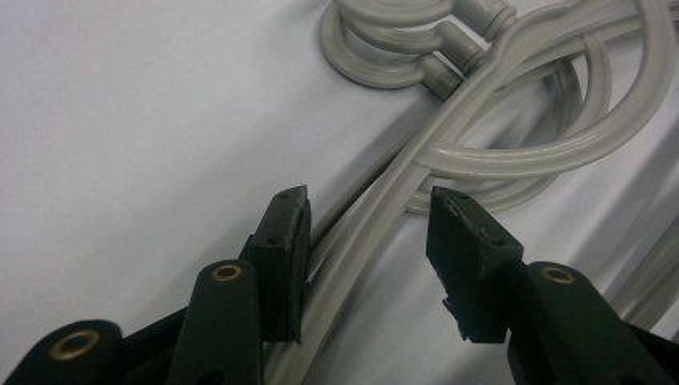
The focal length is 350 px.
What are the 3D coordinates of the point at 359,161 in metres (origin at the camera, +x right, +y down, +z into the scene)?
(0.009, -0.014, 0.154)

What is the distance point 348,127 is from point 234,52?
0.07 m

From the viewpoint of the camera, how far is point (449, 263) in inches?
3.50

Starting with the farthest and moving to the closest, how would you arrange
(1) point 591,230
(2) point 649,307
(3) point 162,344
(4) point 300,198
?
(1) point 591,230 > (2) point 649,307 > (4) point 300,198 > (3) point 162,344

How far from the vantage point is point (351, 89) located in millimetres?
168

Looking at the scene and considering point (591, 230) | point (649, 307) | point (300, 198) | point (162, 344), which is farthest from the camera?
point (591, 230)

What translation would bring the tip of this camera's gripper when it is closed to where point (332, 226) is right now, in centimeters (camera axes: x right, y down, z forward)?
(-1.2, 0.6, 1.9)

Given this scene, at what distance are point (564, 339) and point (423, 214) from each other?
0.291 feet

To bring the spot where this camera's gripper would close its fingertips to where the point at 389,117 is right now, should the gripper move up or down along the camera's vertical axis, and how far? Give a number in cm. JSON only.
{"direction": "up", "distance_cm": 4.3}

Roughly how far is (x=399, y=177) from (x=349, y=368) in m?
0.07

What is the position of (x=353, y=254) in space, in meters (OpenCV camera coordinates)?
(0.004, 0.016, 0.093)

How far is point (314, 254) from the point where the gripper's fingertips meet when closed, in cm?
2.2

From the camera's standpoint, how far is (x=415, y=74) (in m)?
0.17

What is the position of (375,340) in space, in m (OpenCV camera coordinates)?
(0.013, 0.054, 0.126)

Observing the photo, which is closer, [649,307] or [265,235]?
[265,235]

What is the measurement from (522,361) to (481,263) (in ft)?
0.06

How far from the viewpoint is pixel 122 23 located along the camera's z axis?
17.5 centimetres

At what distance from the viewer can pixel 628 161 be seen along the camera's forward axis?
0.538 ft

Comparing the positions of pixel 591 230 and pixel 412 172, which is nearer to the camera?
pixel 412 172

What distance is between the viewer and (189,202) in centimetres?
14.2

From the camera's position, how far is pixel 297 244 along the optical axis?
85 millimetres

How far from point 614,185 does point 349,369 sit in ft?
0.47

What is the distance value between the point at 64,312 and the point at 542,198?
19.4 cm

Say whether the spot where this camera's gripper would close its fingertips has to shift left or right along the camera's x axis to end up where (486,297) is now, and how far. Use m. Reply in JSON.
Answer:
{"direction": "right", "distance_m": 0.022}

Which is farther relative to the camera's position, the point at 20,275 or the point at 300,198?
the point at 20,275

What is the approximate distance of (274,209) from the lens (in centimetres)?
9.1

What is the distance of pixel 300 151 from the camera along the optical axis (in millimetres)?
154
